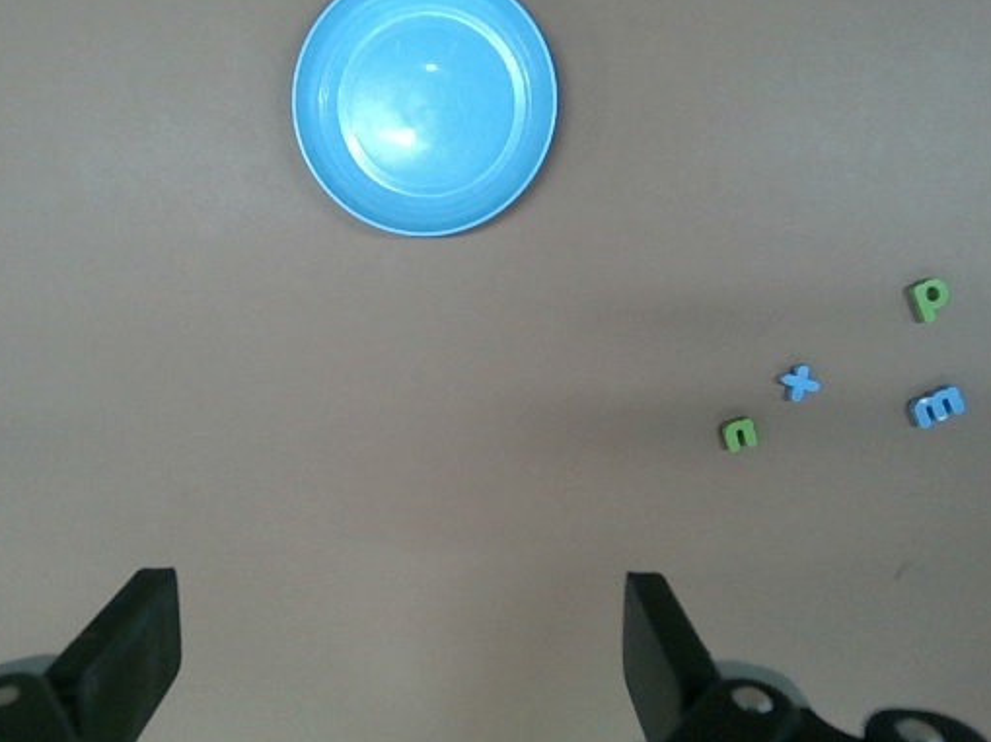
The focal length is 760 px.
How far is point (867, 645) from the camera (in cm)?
63.6
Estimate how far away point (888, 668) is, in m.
0.64
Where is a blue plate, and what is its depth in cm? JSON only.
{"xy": [427, 88], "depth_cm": 58.0}
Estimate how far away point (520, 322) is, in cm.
60.9
